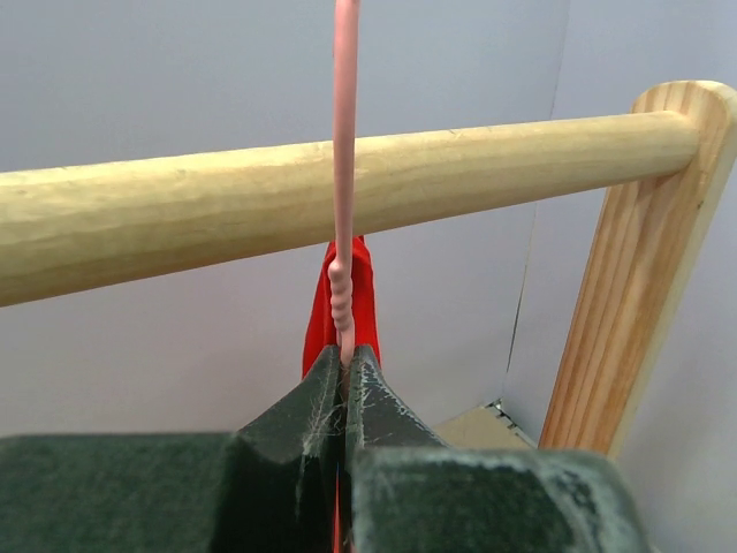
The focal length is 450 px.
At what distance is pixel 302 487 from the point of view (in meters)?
0.051

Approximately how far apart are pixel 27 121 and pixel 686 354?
719mm

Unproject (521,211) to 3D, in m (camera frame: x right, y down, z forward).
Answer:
(0.224, -0.105, 0.682)

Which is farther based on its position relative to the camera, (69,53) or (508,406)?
(508,406)

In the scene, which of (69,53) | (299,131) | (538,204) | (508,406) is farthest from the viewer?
(508,406)

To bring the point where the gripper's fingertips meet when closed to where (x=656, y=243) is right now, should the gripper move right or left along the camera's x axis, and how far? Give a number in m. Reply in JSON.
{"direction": "right", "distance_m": 0.145}

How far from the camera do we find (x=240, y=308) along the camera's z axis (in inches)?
19.96

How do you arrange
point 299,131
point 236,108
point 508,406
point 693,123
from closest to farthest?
point 693,123 → point 236,108 → point 299,131 → point 508,406

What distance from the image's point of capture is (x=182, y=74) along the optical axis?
38.3 centimetres

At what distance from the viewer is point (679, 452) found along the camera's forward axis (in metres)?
0.582

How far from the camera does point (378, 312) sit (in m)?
0.615

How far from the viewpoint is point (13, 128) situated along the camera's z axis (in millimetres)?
338

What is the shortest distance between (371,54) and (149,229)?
0.433 m

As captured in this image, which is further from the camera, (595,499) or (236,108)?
(236,108)

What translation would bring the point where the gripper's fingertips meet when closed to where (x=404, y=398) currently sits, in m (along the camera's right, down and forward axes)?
(0.057, 0.163, 0.569)

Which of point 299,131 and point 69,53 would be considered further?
point 299,131

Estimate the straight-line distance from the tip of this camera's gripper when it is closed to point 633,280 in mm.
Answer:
166

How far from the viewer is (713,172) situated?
0.190m

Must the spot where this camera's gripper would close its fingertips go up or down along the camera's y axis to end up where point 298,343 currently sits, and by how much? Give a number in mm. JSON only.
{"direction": "down", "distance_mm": 56}

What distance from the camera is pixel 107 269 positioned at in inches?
3.88

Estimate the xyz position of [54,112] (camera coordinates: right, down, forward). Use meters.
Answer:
(-0.251, -0.132, 0.347)

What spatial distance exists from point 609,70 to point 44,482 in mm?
670

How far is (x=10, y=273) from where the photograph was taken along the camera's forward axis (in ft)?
0.292

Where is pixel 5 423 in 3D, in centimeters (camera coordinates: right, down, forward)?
(-35.5, 13.7, 42.6)

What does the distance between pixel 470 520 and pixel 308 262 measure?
1.667 ft

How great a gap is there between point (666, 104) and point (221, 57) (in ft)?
1.151
